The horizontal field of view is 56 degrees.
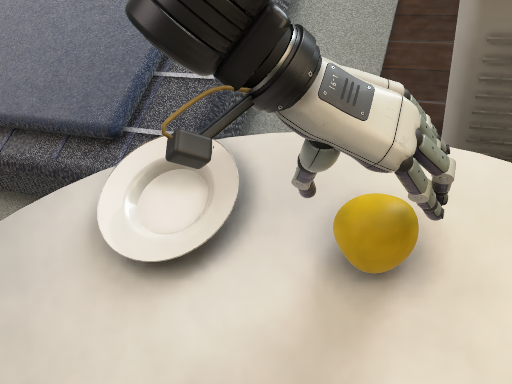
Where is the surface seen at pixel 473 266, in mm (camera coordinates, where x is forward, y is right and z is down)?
(469, 212, 73)

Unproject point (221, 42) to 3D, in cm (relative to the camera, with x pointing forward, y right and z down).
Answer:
(30.1, -2.2, -9.4)

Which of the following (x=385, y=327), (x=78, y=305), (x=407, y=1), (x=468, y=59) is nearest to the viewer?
(x=385, y=327)

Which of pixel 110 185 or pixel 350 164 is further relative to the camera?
pixel 110 185

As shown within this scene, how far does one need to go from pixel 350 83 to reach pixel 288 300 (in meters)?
0.246

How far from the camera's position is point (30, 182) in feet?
4.917

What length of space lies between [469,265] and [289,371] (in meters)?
0.203

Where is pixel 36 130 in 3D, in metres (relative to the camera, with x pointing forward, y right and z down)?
(1.500, -0.686, -0.192)

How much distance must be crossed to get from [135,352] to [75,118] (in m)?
1.047

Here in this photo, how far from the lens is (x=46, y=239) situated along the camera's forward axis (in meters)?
0.614

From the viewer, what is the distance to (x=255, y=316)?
49.5cm

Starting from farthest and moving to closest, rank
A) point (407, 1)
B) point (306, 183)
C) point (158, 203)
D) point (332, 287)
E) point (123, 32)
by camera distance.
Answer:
1. point (407, 1)
2. point (123, 32)
3. point (158, 203)
4. point (332, 287)
5. point (306, 183)

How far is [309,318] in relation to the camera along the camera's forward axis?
1.576 feet

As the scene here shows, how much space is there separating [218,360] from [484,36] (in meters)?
0.747

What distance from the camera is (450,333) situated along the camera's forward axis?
17.40 inches

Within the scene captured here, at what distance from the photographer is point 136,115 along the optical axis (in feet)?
4.685

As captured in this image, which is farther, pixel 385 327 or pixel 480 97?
pixel 480 97

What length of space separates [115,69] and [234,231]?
1.086 m

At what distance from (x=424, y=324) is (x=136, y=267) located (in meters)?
0.319

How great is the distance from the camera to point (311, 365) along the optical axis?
1.497 ft

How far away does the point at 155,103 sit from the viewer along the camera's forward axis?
143.6cm

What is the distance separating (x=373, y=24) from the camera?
66.28 inches

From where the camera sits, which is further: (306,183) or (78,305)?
(78,305)
